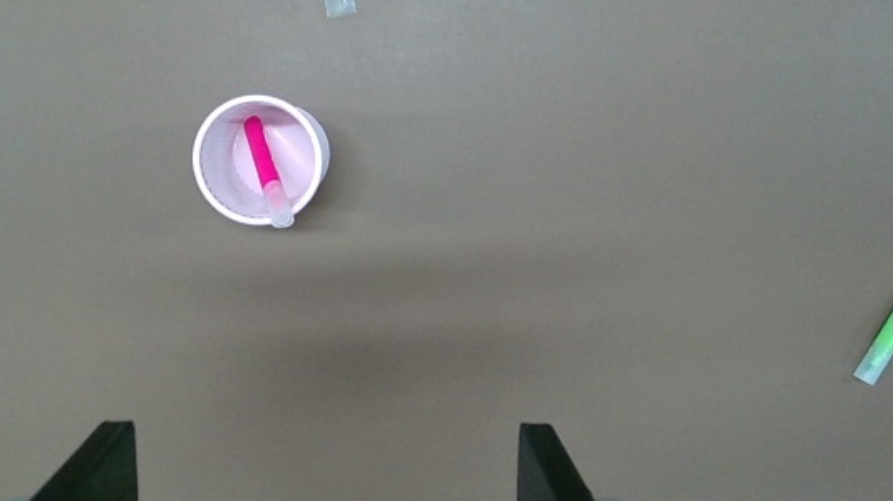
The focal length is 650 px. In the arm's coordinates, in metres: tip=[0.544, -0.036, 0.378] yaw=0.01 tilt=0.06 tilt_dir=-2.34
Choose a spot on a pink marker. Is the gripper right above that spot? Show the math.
Pink marker: pixel (277, 203)
Going straight down, the gripper lands at: (379, 205)
Offset right in the image ≈ -0.067 m
Offset up in the image ≈ 0.019 m
Image right, in the arm's axes = (cos(yaw), sin(yaw)) = (cos(0.01), sin(0.01)) = (1.000, 0.010)
Image up, in the arm's axes = (-sin(yaw), cos(yaw)) = (-0.010, 1.000)
Move = offset right · image right + offset up · image up = -0.067 · (1.000, 0.010) + 0.019 · (-0.010, 1.000) = (-0.067, 0.018) m
Target = tip + move = (0.544, -0.036) + (-0.067, 0.018) = (0.477, -0.018) m
Length of the move = √((-0.067)² + 0.018²) = 0.069 m
Lined up (within 0.02 m)? 0.069 ≥ 0.02, so no
